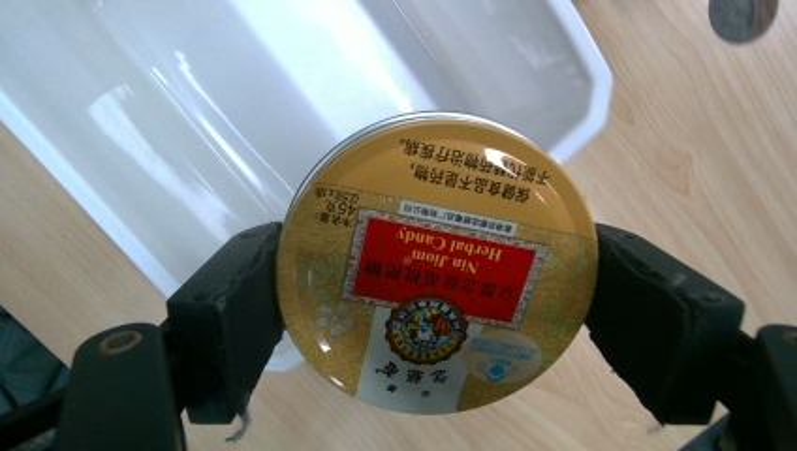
how wide would u say the round gold herbal candy tin located at (438, 254) is
[m] Format: JSON
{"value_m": 0.06}

How far off is the round gold herbal candy tin located at (438, 254) from whoever took this picture? [m] Format: JSON
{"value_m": 0.07}

